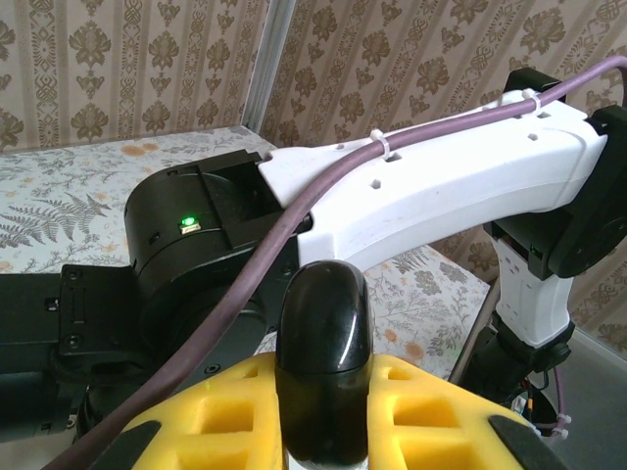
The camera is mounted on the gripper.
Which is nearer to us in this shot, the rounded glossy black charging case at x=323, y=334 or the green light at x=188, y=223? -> The rounded glossy black charging case
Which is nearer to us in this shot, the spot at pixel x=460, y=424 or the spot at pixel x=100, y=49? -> The spot at pixel x=460, y=424
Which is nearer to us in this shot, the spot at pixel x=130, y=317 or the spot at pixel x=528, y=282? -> The spot at pixel x=130, y=317
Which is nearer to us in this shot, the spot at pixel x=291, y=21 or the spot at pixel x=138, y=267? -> The spot at pixel x=138, y=267
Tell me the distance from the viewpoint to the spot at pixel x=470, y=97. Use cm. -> Approximately 73.9 cm
